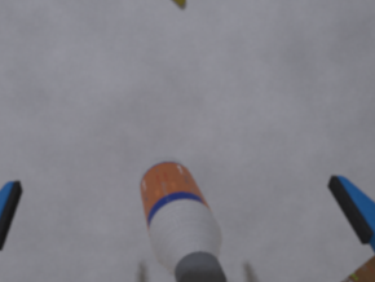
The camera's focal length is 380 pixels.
Of the bottle at (183, 230) and pixel (72, 169), the one farther from the camera is pixel (72, 169).
For pixel (308, 32) versus pixel (207, 247), closer to the camera is pixel (207, 247).
In this image, the depth of pixel (72, 189) is roughly 36.2 centimetres.
Between pixel (173, 68) and pixel (357, 158), the one that lies farther from the camera is pixel (357, 158).
In camera coordinates, pixel (7, 87) has a depth of 32.0 centimetres.
From the bottle at (183, 230) to pixel (357, 158) it is 23.8 centimetres.
From pixel (308, 32) to pixel (72, 189) it is 26.3 centimetres.
